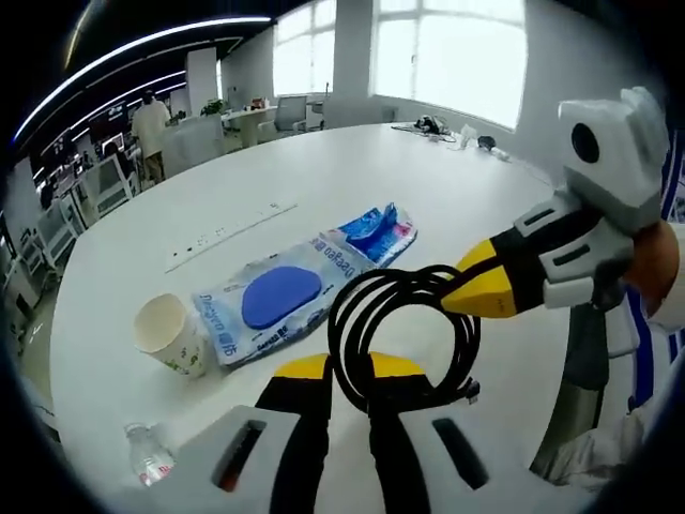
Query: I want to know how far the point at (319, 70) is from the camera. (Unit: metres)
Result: It's about 2.536 m away.
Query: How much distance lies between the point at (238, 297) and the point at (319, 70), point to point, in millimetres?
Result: Straight line: 3648 mm.
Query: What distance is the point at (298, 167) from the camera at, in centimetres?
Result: Roughly 62.5 cm from the viewpoint.
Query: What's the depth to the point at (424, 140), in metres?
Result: About 1.025 m.
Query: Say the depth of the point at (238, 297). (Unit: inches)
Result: 10.4 in, roughly.
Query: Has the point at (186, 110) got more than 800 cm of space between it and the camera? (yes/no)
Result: No
